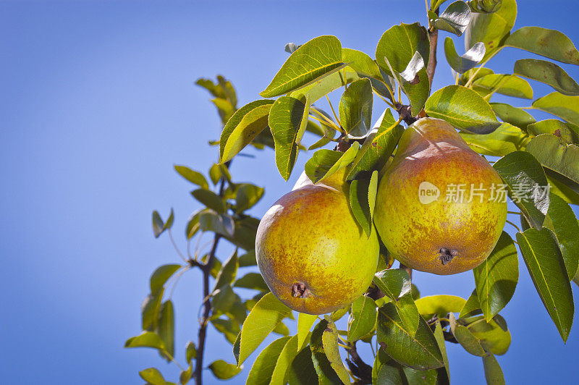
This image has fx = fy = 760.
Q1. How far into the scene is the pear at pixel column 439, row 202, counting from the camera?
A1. By my estimate, the pear at pixel column 439, row 202 is 408 millimetres from the camera.

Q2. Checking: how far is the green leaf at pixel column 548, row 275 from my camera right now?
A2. In camera coordinates, the green leaf at pixel column 548, row 275 has a depth of 469 millimetres.

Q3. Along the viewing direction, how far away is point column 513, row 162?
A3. Point column 513, row 162 has a depth from the camera of 453 millimetres.

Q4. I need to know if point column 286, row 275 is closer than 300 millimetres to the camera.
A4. Nope.

